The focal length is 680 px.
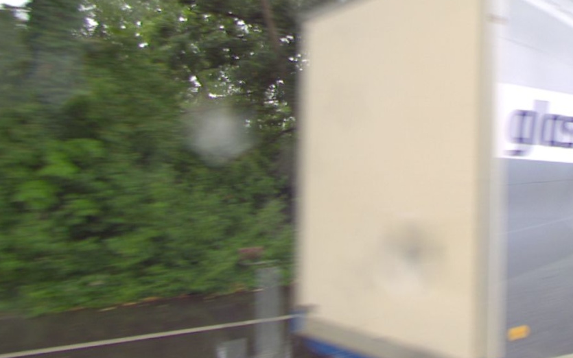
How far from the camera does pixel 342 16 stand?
4.44 meters

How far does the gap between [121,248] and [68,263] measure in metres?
0.54

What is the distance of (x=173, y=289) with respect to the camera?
823 cm

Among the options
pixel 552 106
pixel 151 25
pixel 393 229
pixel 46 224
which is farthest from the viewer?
pixel 151 25

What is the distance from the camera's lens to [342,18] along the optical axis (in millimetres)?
4440

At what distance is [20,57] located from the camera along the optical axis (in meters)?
8.45

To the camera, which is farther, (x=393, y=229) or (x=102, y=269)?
(x=102, y=269)

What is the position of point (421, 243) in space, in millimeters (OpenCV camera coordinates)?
(741, 339, 3644)

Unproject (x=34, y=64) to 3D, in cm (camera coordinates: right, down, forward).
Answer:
(-280, -125, 832)

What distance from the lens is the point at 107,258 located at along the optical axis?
339 inches

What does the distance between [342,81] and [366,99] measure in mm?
305

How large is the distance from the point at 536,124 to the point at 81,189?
6.56 metres

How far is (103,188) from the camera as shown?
8216mm

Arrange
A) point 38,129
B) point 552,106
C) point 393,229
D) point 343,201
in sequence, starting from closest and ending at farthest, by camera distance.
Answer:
point 552,106 → point 393,229 → point 343,201 → point 38,129

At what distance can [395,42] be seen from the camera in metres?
3.94

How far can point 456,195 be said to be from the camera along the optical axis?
3.44 m

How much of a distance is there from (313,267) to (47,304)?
3.88 m

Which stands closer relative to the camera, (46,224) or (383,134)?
(383,134)

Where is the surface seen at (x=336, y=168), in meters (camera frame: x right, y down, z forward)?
(0.34, -0.06, 4.46)

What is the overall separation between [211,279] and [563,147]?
5721 millimetres

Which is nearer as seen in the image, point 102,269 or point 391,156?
point 391,156

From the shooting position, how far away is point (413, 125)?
3.76 metres

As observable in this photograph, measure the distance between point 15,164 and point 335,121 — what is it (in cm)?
445
